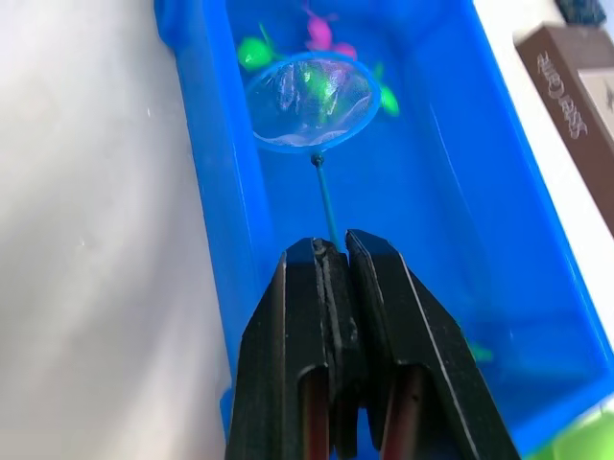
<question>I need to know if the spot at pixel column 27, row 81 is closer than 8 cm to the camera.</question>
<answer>nope</answer>
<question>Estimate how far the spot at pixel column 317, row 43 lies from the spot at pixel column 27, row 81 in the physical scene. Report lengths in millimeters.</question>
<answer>167 mm or so.</answer>
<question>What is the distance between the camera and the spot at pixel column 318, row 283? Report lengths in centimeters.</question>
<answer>Estimated at 7.0 cm.</answer>
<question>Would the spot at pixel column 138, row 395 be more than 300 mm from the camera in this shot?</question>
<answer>nope</answer>
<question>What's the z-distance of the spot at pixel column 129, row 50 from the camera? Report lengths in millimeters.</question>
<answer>Roughly 212 mm from the viewpoint.</answer>
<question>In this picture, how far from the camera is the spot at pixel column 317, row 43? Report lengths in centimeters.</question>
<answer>24.9 cm from the camera.</answer>
